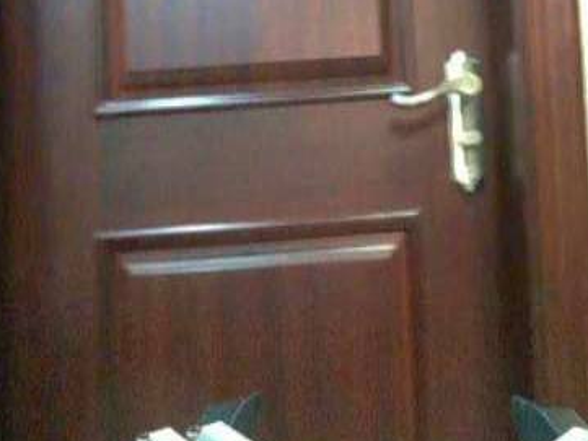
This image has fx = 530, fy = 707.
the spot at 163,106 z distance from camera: 76.7cm
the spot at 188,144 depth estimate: 76.0cm
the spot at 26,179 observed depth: 77.6cm
